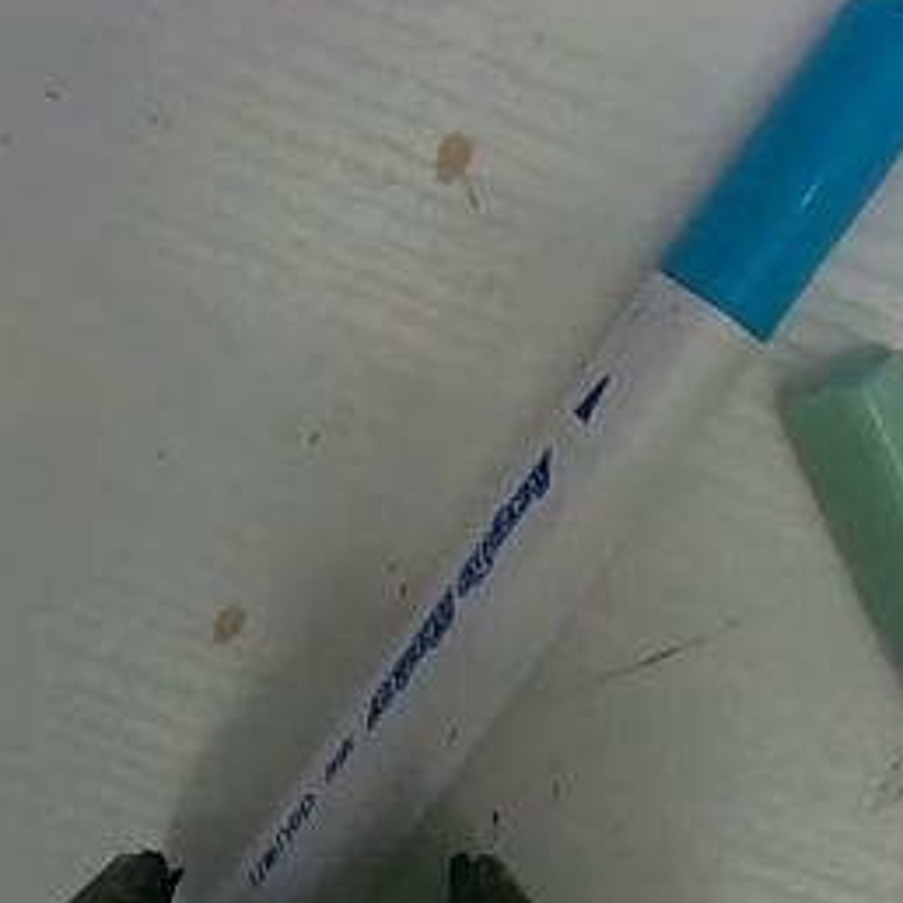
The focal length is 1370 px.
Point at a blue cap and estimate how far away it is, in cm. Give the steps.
Pixel: (883, 64)
Edge pixels: (765, 120), (870, 195)
Size in the image = sqrt((870 - 765)^2 + (195 - 120)^2) = 129 px
Real size ≈ 1.2 cm
Distance from the camera = focal length * real size / size in the image = 1370 * 1.2 / 129 = 12.7 cm
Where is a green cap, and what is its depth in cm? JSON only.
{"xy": [890, 491], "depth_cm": 12.7}
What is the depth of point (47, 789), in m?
0.156
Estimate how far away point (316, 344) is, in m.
0.139
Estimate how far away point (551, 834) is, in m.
0.149
